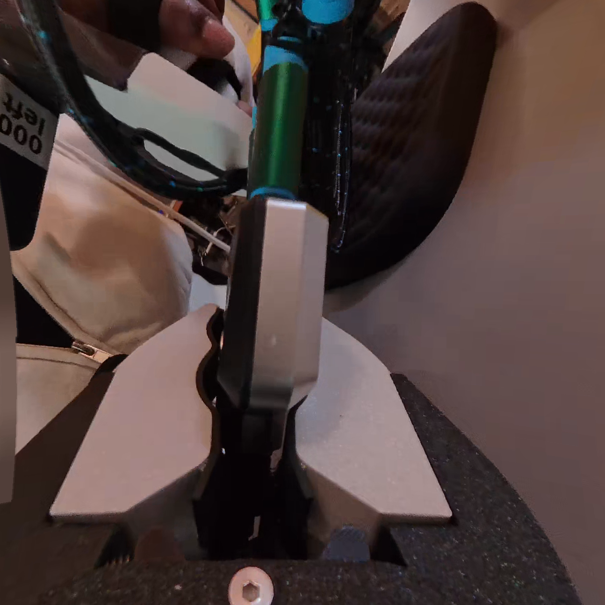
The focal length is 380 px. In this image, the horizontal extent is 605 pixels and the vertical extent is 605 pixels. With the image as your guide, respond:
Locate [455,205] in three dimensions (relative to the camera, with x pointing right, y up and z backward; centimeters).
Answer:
(6.9, 4.4, -19.0)

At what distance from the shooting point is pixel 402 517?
0.063 metres

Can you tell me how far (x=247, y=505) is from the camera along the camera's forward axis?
8.6 cm

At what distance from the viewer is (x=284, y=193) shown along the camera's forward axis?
0.260 ft

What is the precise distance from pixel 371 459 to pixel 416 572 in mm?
21

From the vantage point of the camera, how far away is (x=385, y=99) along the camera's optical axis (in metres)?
0.272

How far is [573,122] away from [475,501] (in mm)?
153

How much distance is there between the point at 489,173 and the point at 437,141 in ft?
0.101

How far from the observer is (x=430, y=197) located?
0.190 meters

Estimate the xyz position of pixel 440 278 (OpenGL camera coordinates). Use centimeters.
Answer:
(5.8, 0.9, -17.3)

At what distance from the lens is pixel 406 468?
0.236 feet

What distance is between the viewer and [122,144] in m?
0.090

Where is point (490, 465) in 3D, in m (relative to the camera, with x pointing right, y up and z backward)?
(0.035, -0.032, -0.075)

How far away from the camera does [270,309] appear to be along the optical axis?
0.065 meters

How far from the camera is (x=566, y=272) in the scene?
0.130 m
